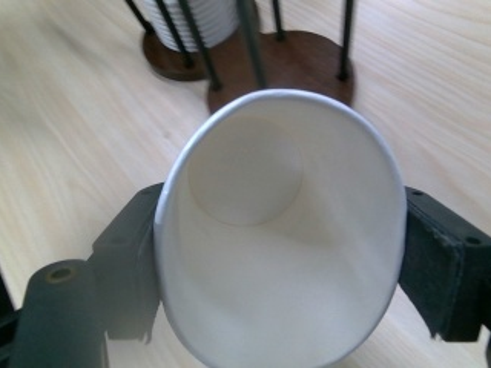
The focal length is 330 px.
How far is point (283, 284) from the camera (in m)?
0.11
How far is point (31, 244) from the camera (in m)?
0.23
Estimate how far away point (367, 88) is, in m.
0.23
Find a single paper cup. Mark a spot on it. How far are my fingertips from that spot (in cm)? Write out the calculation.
Where the fingertips would meet: at (274, 203), depth ≈ 11.2 cm
Single paper cup: at (280, 230), depth ≈ 15.0 cm
Ahead = object depth − fingertip depth = 15.0 − 11.2 = 3.8 cm
Right of the fingertips ≈ 0.6 cm
Down from the fingertips ≈ 1.5 cm
Distance = √(ahead² + right² + down²) = √(3.8² + 0.6² + 1.5²) = 4.1 cm
